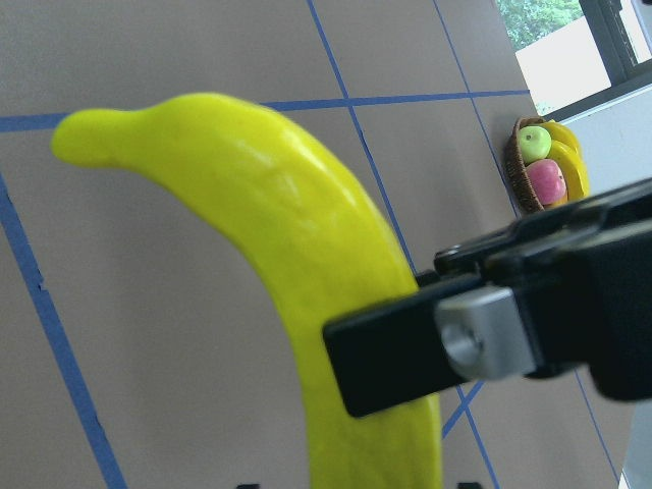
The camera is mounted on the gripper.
Prompt: After the banana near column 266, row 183 and the green apple trade places, the banana ends up on which side of where it started in the image, left or right?
Response: Right

Prompt: Sliding the green apple straight sideways out of the frame, which way is the shorter trip, right or left?
Response: Right

Prompt: If you moved straight from the lens to each object at the same pace, which trip, to the green apple or the banana, would be quicker?
Response: The banana

